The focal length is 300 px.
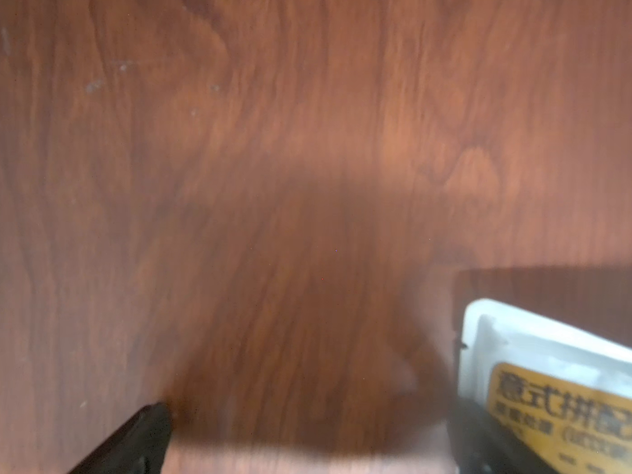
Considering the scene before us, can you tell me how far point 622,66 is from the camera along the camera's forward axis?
9.2 centimetres

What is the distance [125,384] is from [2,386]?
40 millimetres

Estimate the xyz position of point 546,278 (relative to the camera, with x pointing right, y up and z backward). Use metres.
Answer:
(0.073, -0.012, -0.097)

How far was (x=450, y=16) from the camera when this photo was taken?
0.090 metres

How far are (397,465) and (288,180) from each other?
0.313 feet

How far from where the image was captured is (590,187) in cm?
9.5

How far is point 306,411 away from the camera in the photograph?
99 millimetres

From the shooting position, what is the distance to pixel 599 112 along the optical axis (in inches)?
3.67

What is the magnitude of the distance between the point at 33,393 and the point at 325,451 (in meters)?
0.097

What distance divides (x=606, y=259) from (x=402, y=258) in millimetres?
65

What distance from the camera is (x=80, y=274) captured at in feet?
0.307

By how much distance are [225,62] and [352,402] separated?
0.348ft

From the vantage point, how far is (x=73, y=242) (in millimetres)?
93

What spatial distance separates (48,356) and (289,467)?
0.085 metres

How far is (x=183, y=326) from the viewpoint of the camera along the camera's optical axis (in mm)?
96

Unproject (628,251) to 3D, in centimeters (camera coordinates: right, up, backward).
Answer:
(9.9, -0.4, -9.7)

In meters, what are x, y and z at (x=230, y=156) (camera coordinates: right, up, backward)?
(-0.026, 0.023, -0.092)

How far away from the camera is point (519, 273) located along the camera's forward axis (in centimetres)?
9.6
